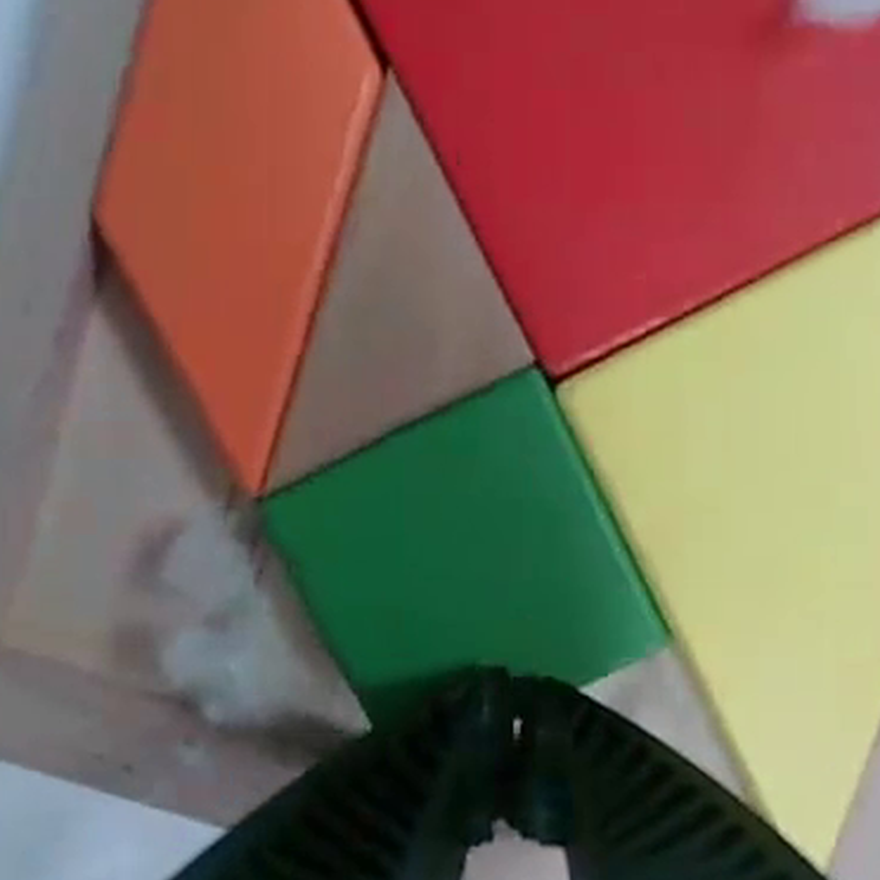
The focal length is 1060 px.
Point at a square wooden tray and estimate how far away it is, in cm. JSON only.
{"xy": [1, 379], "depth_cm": 11.3}
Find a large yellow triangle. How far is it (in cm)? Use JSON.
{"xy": [840, 476], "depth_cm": 11.9}
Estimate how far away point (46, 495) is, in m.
0.12
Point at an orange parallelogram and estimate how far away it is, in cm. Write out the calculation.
Position in the image: (237, 202)
Endpoints: (99, 182), (335, 244)
Size in the image = sqrt((335 - 99)^2 + (244 - 182)^2) = 244 px
True size: about 2.4 cm
Depth = focal length * true size / size in the image = 1060 * 2.4 / 244 = 10.4 cm
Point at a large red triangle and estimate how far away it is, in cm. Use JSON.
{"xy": [673, 140], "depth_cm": 11.2}
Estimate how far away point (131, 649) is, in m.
0.12
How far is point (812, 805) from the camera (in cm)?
12.5
